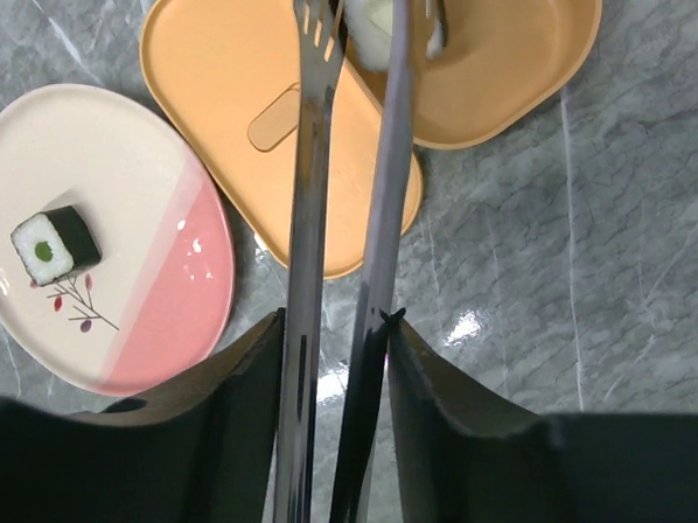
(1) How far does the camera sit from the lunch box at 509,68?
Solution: 22.8 cm
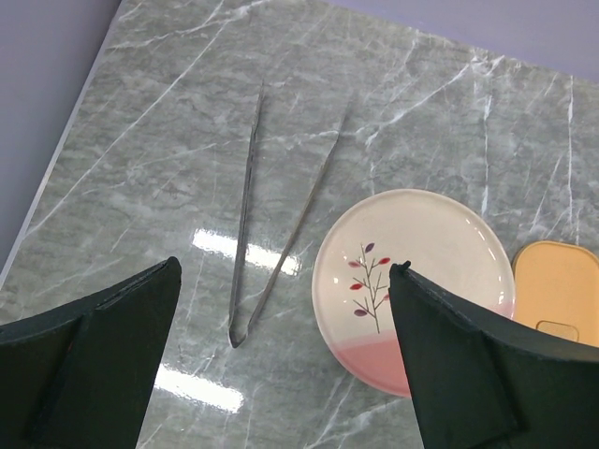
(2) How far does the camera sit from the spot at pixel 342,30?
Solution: 43.2 cm
